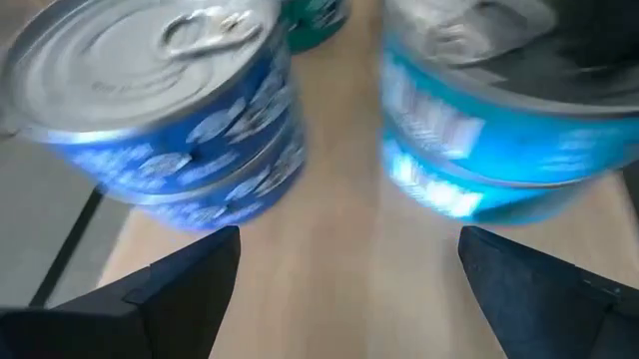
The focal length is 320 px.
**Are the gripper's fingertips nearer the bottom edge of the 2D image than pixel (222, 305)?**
No.

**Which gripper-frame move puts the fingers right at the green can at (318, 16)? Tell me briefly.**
1.3 centimeters to the left, 8.0 centimeters up and 9.1 centimeters forward from the fingertips.

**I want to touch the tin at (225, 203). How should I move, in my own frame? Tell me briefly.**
Roughly 4.4 centimeters to the left, 1.0 centimeters up and 0.7 centimeters forward.

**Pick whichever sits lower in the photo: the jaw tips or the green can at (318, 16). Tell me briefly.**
In the photo, the jaw tips appear lower than the green can at (318, 16).

